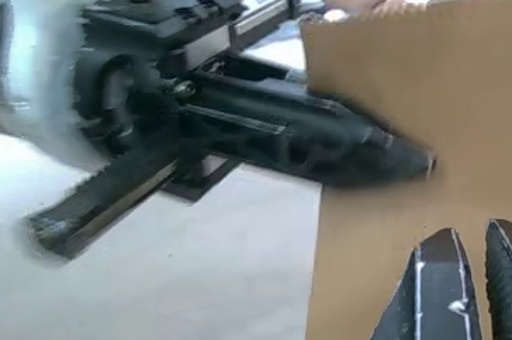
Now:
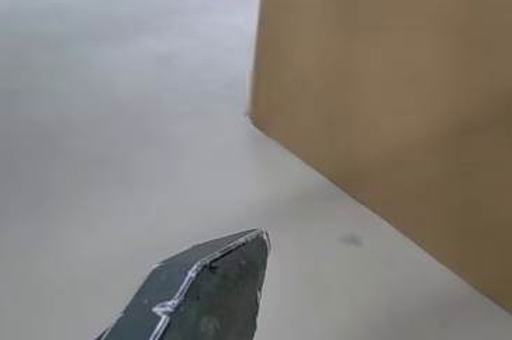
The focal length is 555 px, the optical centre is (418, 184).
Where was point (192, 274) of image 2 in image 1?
on the gripper
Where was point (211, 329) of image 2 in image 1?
on the gripper
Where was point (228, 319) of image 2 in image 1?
on the gripper
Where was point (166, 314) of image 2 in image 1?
on the gripper
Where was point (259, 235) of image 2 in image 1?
on the gripper
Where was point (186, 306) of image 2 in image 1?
on the gripper
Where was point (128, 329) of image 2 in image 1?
on the gripper
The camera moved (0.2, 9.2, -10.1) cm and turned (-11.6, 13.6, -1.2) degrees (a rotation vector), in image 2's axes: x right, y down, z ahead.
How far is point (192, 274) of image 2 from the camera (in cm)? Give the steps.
Same point in image 1: it moves with the camera, so can't triangulate
Depth by eye ≈ 7.3 cm
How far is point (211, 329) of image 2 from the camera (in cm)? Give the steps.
Same point in image 1: it moves with the camera, so can't triangulate
Depth by eye ≈ 7.6 cm
